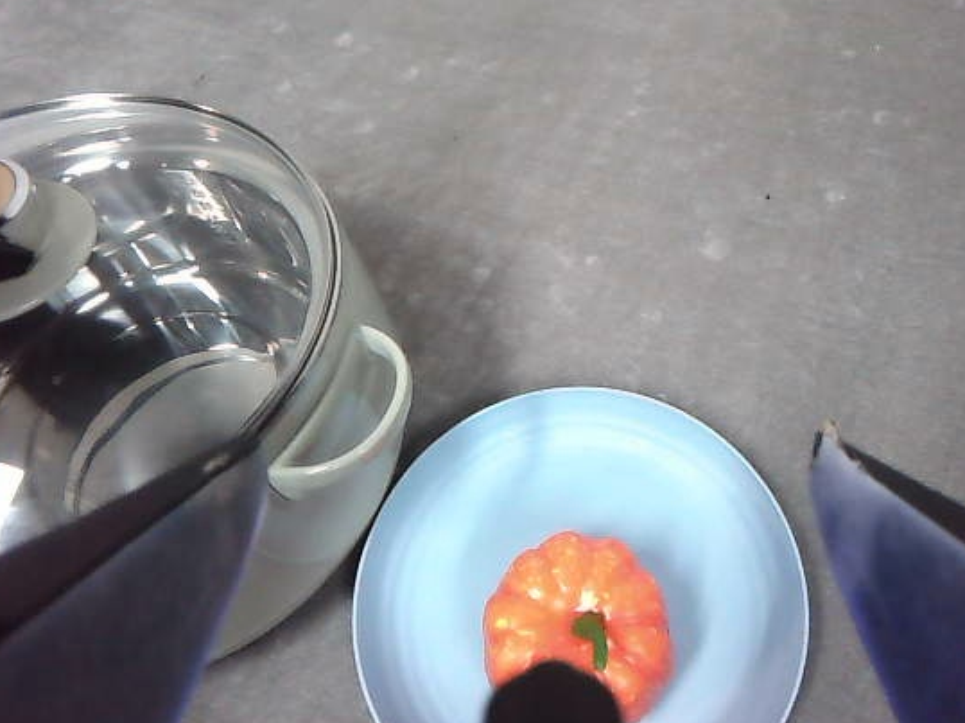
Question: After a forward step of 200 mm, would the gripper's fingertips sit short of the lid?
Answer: yes

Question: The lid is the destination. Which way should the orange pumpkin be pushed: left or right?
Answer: left

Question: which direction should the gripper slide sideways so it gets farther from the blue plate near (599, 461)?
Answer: left

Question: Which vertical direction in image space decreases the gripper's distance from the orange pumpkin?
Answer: down

